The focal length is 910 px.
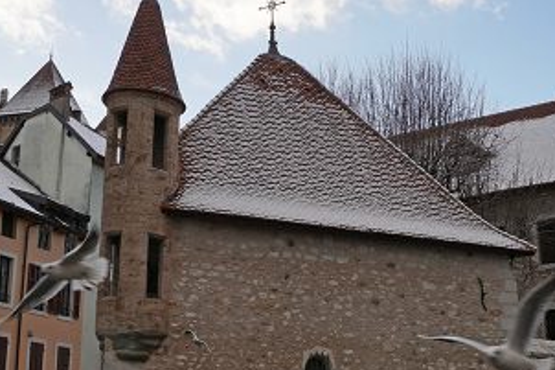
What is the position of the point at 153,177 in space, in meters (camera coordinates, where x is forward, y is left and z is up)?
(16.47, 2.22, 0.13)

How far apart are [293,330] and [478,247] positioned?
4.63 meters

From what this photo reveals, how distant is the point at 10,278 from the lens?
1192 inches

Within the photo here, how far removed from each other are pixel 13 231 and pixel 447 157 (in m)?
14.4

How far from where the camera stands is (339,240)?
1765cm

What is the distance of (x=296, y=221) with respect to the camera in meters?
16.9

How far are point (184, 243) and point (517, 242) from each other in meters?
7.29

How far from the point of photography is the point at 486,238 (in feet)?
61.6

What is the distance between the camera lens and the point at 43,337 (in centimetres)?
3138

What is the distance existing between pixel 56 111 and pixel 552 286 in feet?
99.1

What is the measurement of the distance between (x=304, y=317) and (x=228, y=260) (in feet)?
5.79

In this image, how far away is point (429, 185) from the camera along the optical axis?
19653 millimetres

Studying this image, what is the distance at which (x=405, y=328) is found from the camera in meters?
17.8

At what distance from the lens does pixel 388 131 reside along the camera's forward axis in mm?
30415

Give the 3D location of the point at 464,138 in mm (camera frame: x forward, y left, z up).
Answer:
(28490, -5897, 1448)

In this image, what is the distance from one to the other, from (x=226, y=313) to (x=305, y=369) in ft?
5.97

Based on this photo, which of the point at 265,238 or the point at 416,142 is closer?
the point at 265,238

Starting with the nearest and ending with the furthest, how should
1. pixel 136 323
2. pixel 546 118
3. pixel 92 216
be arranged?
pixel 136 323 < pixel 546 118 < pixel 92 216

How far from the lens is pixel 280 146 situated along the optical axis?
1897cm

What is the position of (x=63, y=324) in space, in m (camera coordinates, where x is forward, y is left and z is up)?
(32.66, 7.54, -4.93)

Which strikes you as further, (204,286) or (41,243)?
(41,243)

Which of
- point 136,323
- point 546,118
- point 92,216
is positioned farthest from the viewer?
point 92,216

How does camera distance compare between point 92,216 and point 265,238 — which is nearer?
point 265,238
